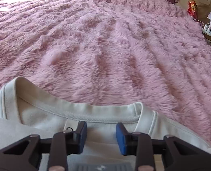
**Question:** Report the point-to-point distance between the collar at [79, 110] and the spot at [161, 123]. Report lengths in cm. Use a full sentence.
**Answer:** Taking depth into account, the collar at [79, 110] and the spot at [161, 123] are 10.3 centimetres apart.

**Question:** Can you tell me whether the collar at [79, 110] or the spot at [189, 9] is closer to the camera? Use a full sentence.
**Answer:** Of the two, the collar at [79, 110] and the spot at [189, 9], the one nearest the camera is the collar at [79, 110].

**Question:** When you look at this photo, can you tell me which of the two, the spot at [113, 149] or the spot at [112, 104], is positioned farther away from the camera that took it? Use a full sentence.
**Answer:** Between the spot at [113, 149] and the spot at [112, 104], the object deeper in the scene is the spot at [112, 104].

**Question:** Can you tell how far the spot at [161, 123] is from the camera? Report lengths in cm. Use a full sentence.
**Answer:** Relative to the camera, the spot at [161, 123] sits at a depth of 17.8 centimetres.

